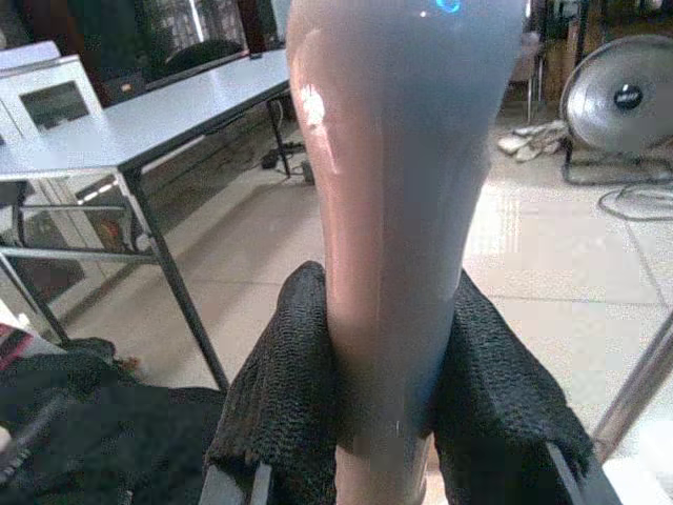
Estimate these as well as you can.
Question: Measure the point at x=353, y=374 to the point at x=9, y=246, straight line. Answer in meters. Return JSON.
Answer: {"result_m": 1.299}

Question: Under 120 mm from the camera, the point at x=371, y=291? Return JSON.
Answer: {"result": true}

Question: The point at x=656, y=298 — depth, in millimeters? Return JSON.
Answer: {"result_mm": 1071}

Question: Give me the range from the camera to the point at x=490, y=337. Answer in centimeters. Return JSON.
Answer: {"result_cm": 6.6}

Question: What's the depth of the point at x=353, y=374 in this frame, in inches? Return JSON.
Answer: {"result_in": 2.7}

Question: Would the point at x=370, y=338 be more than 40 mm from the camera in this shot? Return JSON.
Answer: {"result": true}

